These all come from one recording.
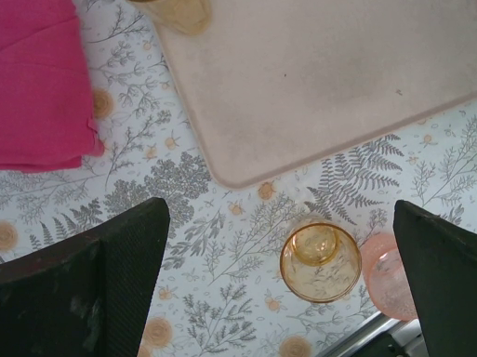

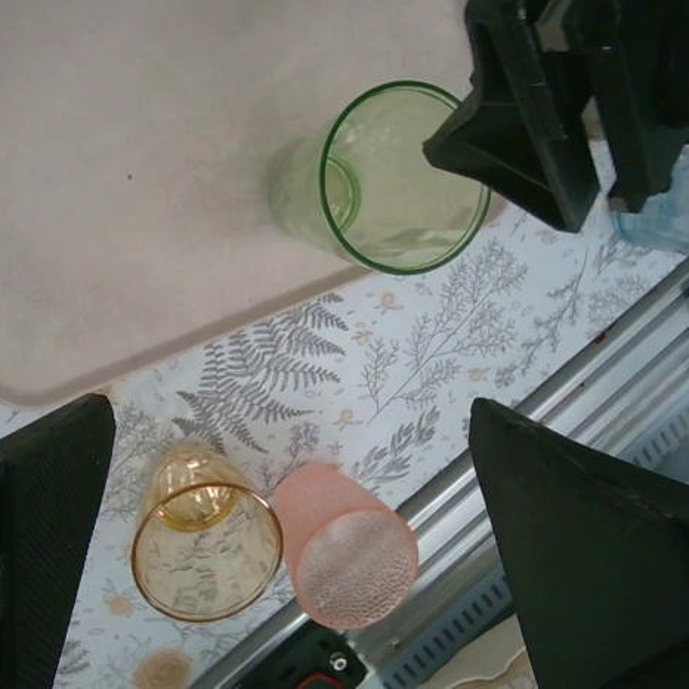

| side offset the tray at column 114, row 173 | 0.107 metres to the left |
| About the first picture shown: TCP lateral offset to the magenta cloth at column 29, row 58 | 0.271 metres to the left |
